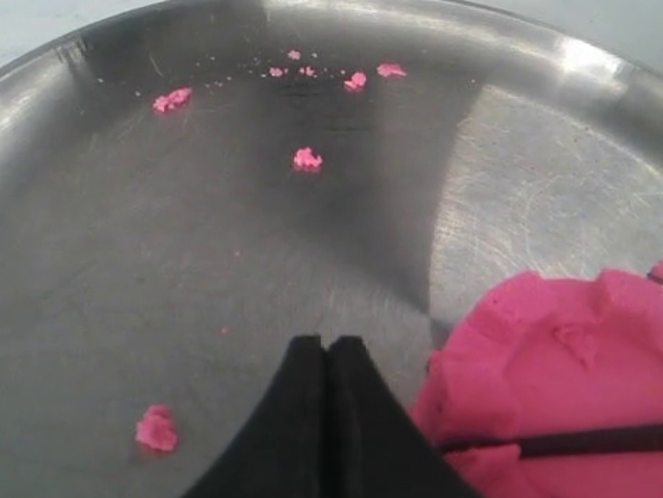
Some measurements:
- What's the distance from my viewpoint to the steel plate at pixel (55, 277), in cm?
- About 16.2 centimetres.
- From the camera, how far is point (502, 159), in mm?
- About 216 millimetres.
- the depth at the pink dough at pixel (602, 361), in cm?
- About 13.6 centimetres.
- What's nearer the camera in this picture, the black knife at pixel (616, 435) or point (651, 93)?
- The black knife at pixel (616, 435).
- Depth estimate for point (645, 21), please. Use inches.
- About 11.5 inches.
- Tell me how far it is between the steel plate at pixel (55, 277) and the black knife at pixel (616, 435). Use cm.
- About 12.3 centimetres.
